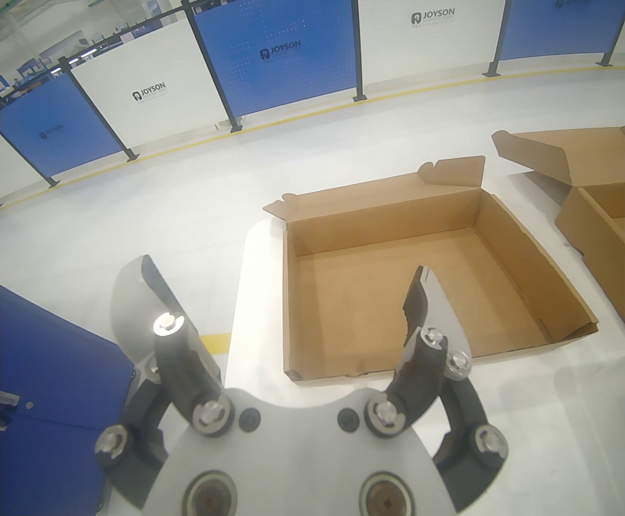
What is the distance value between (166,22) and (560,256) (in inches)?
137.99

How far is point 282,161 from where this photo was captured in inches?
86.92

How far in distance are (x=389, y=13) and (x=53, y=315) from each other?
342.4 cm

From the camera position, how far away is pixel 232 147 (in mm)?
2675

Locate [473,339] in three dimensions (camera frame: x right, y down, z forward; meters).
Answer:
(0.208, 0.099, 0.276)

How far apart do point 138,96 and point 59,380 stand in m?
3.27

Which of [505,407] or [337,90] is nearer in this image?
[505,407]

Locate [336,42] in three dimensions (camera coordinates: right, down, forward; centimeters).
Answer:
(34.8, -225.9, 234.3)

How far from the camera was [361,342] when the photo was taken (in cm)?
30.3

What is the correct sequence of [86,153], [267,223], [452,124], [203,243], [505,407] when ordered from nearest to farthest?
[505,407]
[267,223]
[203,243]
[452,124]
[86,153]

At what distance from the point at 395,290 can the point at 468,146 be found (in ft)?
6.75

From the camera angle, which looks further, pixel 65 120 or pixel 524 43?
pixel 65 120

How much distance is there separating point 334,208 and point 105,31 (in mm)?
3726

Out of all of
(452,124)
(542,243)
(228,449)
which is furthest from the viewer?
(452,124)

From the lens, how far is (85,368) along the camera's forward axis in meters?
0.83

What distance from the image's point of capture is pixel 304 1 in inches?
80.95

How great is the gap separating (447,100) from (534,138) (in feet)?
8.59

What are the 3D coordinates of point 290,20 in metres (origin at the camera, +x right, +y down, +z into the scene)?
(-0.127, -2.355, 2.178)

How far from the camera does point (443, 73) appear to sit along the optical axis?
2609 mm

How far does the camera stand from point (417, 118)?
86.62 inches

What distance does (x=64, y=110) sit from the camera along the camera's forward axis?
8.792 feet

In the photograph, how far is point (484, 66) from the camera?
2498 mm

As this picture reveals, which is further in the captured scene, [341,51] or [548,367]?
[341,51]
